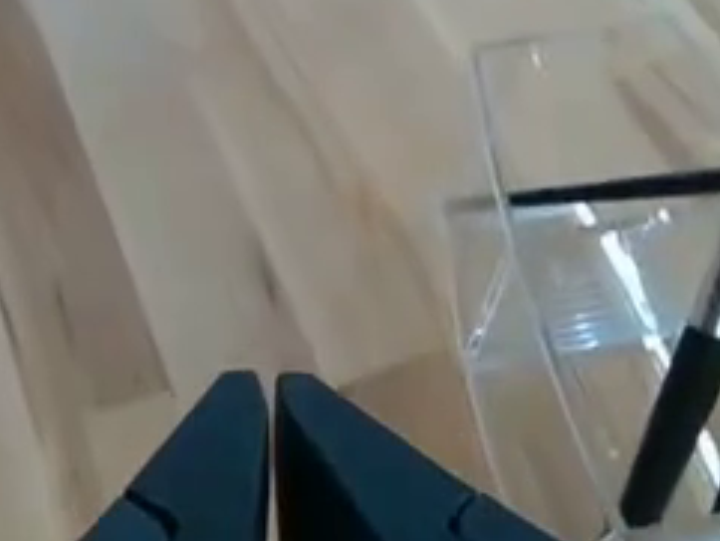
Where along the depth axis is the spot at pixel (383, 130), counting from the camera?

33.8 cm

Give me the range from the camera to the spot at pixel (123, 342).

29.6 cm

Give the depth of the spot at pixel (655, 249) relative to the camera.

32.3 cm

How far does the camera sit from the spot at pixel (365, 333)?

30.3 cm

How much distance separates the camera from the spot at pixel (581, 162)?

33.7 cm

